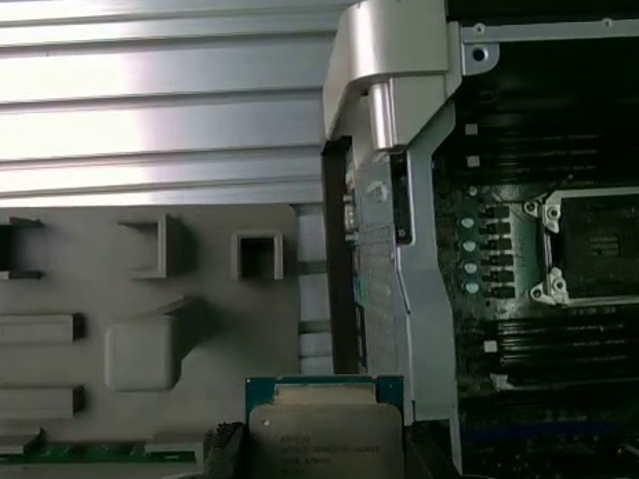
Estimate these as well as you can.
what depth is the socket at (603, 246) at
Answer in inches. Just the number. 14.3
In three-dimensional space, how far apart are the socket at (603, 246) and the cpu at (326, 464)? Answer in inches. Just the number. 11.2
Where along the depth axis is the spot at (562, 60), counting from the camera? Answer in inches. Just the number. 9.5
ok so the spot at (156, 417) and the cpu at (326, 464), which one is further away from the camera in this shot spot at (156, 417)
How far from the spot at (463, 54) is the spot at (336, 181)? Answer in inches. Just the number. 6.1
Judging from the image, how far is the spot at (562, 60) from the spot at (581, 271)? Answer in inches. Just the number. 6.6
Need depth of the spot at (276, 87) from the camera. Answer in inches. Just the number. 14.6
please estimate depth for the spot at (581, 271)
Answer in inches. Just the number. 14.2
